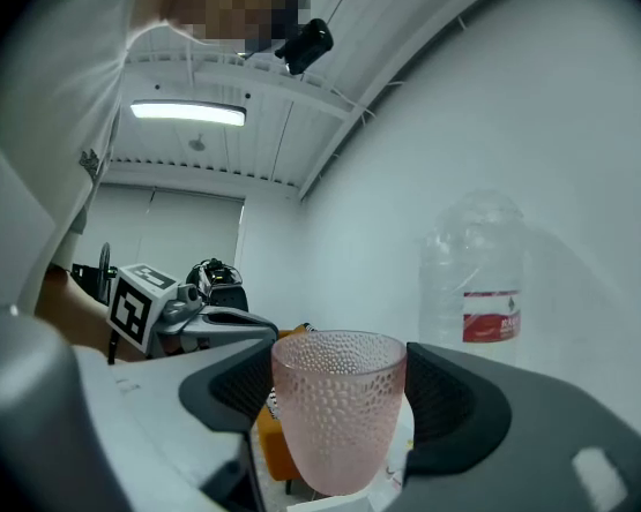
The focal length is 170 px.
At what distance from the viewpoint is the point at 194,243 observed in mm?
2538

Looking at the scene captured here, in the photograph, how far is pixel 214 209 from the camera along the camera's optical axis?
2.71 meters

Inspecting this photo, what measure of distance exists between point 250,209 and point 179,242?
4.195 ft

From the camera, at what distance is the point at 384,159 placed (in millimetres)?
1067

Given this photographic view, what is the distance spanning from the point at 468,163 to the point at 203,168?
3.34 m

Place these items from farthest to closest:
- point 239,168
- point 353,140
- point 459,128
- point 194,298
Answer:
point 239,168 → point 353,140 → point 459,128 → point 194,298

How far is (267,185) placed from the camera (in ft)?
9.31

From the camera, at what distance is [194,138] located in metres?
1.77

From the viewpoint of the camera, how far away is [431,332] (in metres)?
0.32

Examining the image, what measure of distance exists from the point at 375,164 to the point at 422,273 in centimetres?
107.3

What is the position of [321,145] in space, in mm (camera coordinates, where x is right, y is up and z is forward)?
(-10, 1360, 1953)

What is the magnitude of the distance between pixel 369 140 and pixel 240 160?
6.290ft

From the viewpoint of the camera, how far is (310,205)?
105.64 inches

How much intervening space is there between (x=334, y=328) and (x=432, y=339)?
4.078ft

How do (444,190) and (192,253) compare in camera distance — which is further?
(192,253)

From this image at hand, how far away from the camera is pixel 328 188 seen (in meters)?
2.02

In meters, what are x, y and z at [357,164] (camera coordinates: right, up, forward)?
(0.315, 0.821, 1.424)

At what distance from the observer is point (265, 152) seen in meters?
2.13

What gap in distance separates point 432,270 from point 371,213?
879 mm

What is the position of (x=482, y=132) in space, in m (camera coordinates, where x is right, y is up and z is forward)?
(0.616, 0.497, 0.425)

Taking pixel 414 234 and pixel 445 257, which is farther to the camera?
pixel 414 234

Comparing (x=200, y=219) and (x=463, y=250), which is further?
(x=200, y=219)

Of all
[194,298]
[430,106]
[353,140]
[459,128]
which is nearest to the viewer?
[194,298]
